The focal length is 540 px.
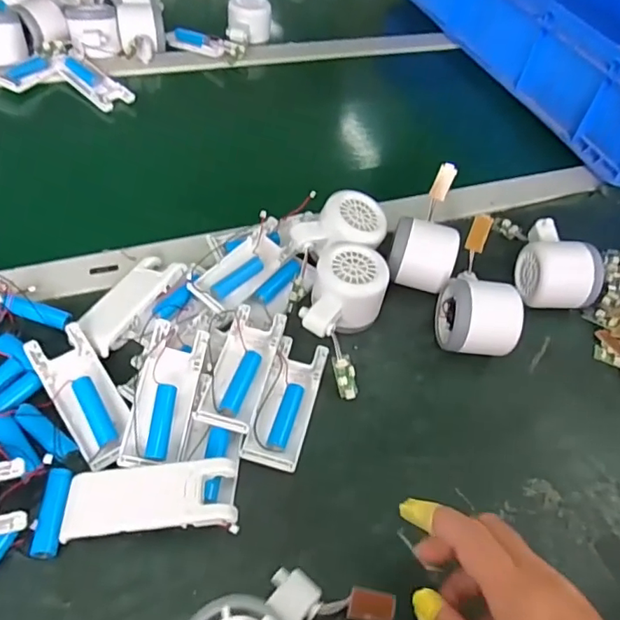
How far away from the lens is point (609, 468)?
39.1 cm

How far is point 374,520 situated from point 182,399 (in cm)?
15.5

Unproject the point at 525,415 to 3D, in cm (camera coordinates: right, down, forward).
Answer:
(16.7, 8.2, 41.5)

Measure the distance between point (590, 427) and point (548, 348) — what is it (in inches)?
2.97

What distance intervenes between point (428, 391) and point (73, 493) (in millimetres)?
260

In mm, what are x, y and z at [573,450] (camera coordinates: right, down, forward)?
(196, 104, 398)

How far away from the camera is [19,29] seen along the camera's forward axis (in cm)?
62.2

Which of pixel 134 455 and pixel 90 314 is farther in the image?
pixel 90 314

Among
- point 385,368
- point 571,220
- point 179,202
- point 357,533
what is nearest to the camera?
point 357,533

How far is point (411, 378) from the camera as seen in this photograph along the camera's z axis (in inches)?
16.77

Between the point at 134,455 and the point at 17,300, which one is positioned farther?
the point at 17,300

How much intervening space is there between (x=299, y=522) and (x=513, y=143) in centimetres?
66.0

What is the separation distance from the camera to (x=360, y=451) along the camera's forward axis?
1.254 ft

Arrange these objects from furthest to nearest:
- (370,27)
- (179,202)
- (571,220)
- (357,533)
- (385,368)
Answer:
(370,27), (179,202), (571,220), (385,368), (357,533)

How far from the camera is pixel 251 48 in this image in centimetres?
72.2

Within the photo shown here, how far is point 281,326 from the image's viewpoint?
0.420m

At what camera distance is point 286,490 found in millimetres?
358

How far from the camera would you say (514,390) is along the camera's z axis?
429 mm

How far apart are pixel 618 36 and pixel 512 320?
2.353 feet

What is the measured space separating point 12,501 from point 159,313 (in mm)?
160

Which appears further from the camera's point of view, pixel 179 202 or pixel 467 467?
pixel 179 202

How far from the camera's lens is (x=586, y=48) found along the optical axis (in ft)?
1.966

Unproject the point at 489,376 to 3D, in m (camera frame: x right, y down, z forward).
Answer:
(0.146, 0.054, 0.435)
